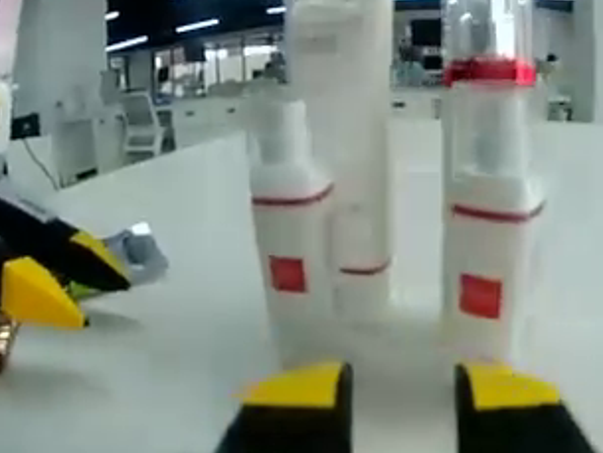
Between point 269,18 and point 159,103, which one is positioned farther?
point 269,18

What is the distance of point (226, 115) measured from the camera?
9.410 ft

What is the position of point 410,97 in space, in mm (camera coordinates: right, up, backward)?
(641, 778, -2368)

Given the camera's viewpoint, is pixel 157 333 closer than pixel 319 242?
No

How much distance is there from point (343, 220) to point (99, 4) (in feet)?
17.25

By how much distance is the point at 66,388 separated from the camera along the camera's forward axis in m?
0.19

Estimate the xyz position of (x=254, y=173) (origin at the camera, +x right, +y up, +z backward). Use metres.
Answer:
(-0.018, 0.020, -0.156)

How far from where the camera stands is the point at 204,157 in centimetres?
79.6

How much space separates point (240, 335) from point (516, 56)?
0.20m

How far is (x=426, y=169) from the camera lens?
55.3 cm

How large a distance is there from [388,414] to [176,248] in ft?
0.84

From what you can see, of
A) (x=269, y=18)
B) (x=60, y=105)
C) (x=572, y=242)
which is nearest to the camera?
(x=572, y=242)

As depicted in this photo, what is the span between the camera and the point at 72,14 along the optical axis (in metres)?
3.78

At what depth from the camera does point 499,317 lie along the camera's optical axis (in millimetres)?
123

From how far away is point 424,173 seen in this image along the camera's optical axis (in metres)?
0.54

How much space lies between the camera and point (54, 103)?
3.79 meters

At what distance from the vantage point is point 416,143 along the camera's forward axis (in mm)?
757

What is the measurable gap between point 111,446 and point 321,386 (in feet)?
0.39

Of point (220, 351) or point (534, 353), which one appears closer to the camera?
point (534, 353)

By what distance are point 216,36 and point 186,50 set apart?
19.00 inches

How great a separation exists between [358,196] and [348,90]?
1.89 inches

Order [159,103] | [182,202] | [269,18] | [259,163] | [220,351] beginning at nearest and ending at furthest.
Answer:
[259,163], [220,351], [182,202], [159,103], [269,18]

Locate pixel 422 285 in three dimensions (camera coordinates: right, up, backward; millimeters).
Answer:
(77, -39, -260)
